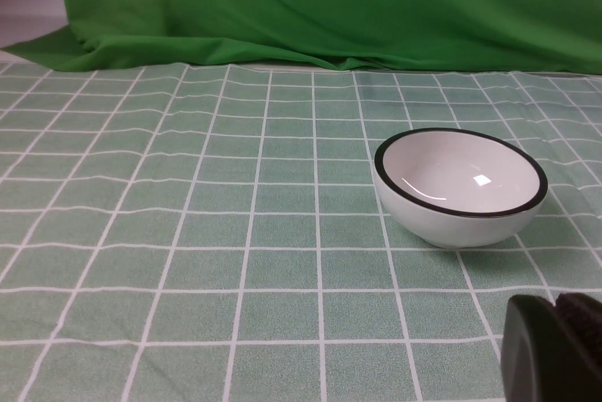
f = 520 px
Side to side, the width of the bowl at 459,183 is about 11.0 centimetres.
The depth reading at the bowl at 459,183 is 38.2 centimetres.
